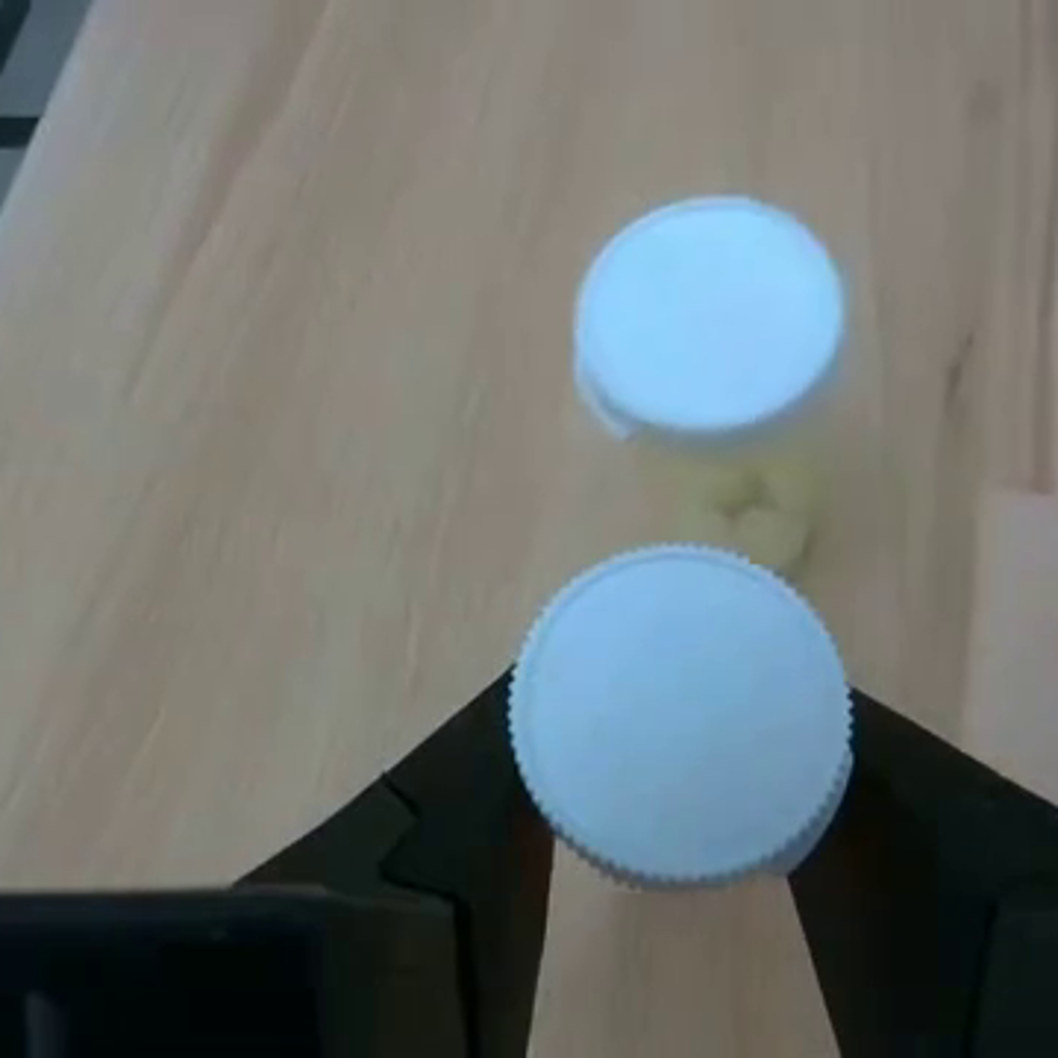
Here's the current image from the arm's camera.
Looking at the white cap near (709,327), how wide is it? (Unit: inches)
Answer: 1.0 in
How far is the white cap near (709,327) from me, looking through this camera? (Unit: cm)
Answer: 9.1 cm
